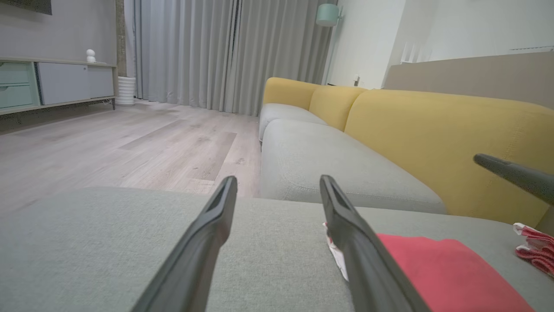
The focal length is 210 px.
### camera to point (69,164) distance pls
111.5 centimeters

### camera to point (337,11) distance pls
274.2 centimeters

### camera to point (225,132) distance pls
225.7 centimeters

